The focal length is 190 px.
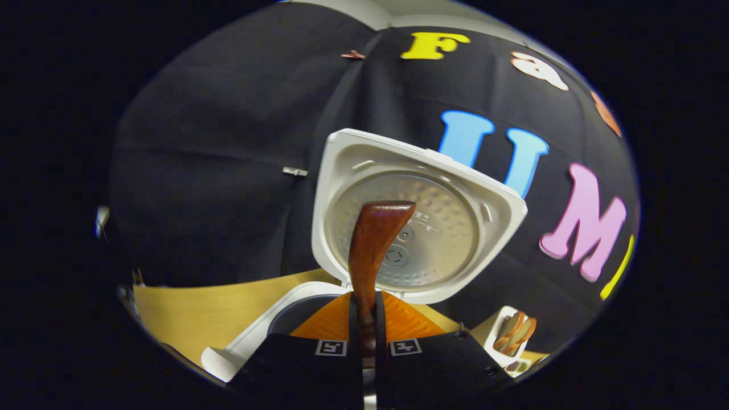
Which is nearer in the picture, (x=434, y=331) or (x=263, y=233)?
(x=434, y=331)

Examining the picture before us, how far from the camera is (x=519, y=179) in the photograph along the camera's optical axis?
358 mm

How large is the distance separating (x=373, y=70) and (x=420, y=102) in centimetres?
23.2

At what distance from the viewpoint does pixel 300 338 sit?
0.198 ft

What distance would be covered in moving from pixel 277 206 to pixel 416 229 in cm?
66.4

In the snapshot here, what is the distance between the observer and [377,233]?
9.0 centimetres

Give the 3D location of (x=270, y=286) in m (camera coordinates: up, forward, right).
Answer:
(-0.201, 0.346, -0.216)

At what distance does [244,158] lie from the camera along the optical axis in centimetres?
73.0

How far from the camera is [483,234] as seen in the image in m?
0.178

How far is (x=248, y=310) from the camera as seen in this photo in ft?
0.892

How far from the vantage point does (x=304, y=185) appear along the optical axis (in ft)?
2.099

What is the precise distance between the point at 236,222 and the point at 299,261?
41.4cm

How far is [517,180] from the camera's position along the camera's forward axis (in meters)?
0.363

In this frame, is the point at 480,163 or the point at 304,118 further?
the point at 304,118

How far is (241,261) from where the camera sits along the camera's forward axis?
2.616 feet

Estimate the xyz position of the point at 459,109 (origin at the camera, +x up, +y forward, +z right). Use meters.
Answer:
(0.325, 0.401, 0.274)

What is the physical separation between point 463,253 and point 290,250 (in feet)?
2.360

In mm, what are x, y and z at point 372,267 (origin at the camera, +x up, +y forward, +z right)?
(-36, 97, 5)

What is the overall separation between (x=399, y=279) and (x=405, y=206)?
205mm

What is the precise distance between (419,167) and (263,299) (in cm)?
40.7

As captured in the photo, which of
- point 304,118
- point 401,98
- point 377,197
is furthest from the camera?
point 304,118

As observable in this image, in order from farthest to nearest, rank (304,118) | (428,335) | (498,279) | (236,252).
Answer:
(236,252), (304,118), (498,279), (428,335)

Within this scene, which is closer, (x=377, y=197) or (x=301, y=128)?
(x=377, y=197)
